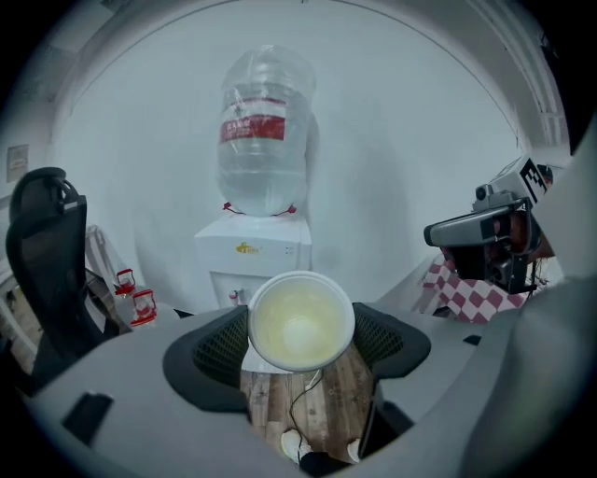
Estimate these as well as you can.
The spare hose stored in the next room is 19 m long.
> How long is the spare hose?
The spare hose is 19 m long.
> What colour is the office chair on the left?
Black
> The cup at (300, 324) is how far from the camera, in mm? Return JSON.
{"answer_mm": 87}
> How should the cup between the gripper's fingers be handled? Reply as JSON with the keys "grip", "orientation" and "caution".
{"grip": "hold it gently by the sides", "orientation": "keep it upright with the opening facing up", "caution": "avoid squeezing hard, as it may deform or spill"}
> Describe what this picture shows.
A gripper with dark fingers holds a cup in front of a white water dispenser topped with a large clear bottle, with an office chair on the left and another device on the right.
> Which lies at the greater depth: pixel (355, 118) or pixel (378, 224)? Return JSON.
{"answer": "pixel (378, 224)"}
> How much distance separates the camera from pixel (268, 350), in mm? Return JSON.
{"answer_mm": 70}
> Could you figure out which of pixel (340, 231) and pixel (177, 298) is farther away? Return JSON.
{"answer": "pixel (177, 298)"}
